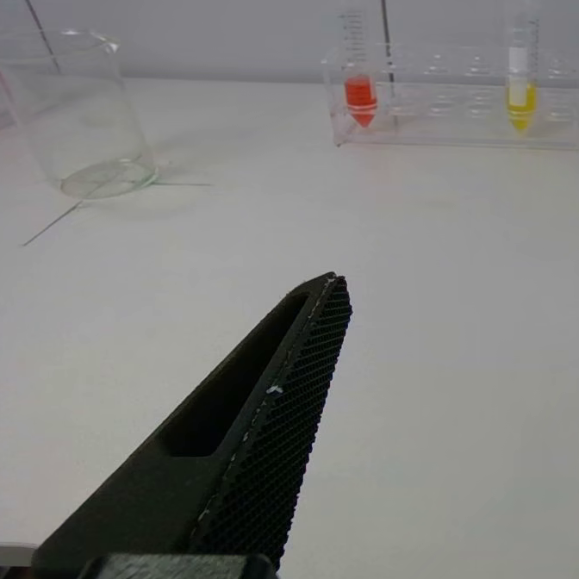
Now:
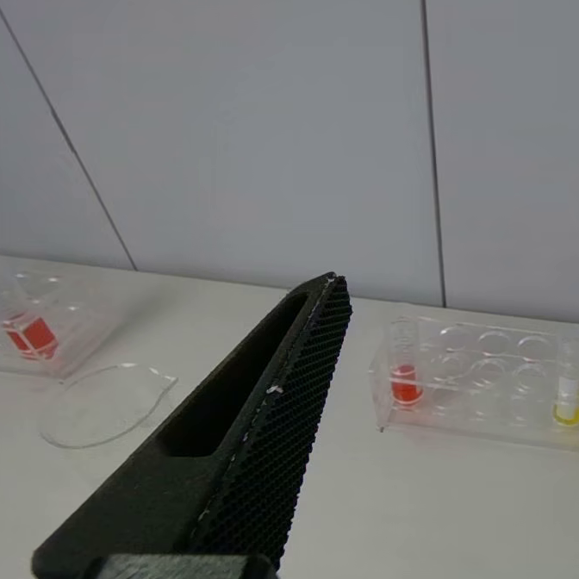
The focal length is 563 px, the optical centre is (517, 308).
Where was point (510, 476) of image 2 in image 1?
[469, 163]
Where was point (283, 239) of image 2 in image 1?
[224, 18]
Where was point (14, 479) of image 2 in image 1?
out of view
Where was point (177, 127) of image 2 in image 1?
out of view
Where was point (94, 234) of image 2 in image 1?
[14, 32]
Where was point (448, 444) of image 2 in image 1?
[406, 150]
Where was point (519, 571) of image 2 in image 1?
[485, 208]
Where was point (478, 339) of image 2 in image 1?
[429, 96]
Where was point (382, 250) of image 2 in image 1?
[326, 22]
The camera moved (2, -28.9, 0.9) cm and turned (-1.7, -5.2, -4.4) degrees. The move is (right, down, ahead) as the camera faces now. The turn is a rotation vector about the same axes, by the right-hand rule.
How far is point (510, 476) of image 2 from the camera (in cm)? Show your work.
In image 1: (469, 163)
Lens distortion: small
Corrected for the turn = (469, 163) rotated by (1.7, 5.2, 4.4) degrees = (532, 144)
Parallax in y = 144 - 476 = -332 px
Pixels from centre = 144 - 308 = -164 px
Depth = (focal length × move down - pixels from centre × move ahead) / parallax = (563 × (-28.9) - (-164) × 0.9) / (-332) = (-16270.7 - (-147.6)) / (-332) = -16123.1 / (-332) = 48.6 cm
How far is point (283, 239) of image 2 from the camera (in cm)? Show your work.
In image 1: (224, 18)
Lens distortion: small
Corrected for the turn = (224, 18) rotated by (1.7, 5.2, 4.4) degrees = (305, -11)
Parallax in y = -11 - 239 = -250 px
Pixels from centre = -11 - 308 = -319 px
Depth = (focal length × move down - pixels from centre × move ahead) / parallax = (563 × (-28.9) - (-319) × 0.9) / (-250) = (-16270.7 - (-287.1)) / (-250) = -15983.6 / (-250) = 63.9 cm
